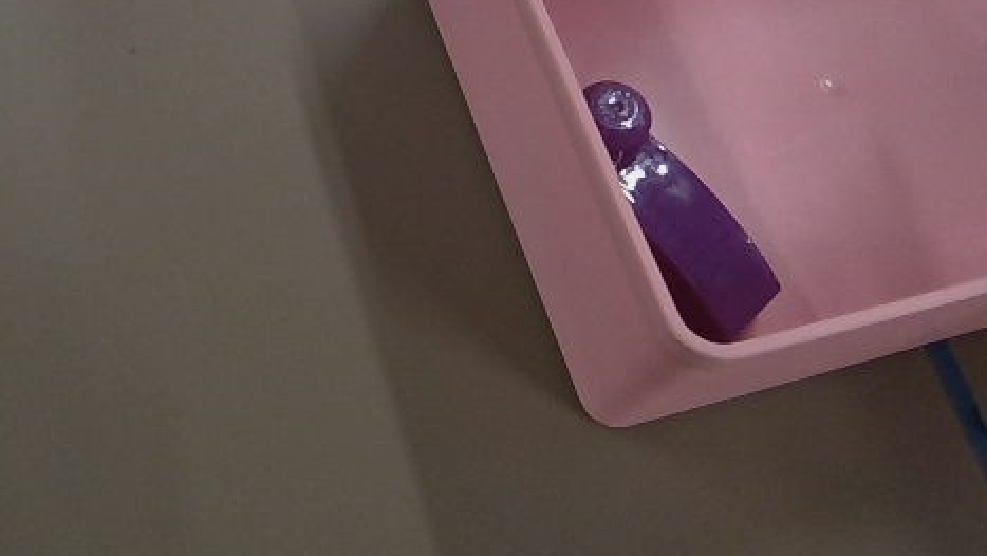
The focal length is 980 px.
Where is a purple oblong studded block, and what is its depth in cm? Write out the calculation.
Pixel: (719, 278)
Edges: (607, 83), (746, 327)
Size in pixels = √((746 − 607)² + (327 − 83)²) = 281 px
True size ≈ 9.5 cm
Depth = focal length × true size ÷ size in pixels = 980 × 9.5 ÷ 281 = 33.1 cm
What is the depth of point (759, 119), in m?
0.400
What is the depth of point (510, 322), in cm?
35.3
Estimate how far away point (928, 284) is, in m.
0.373
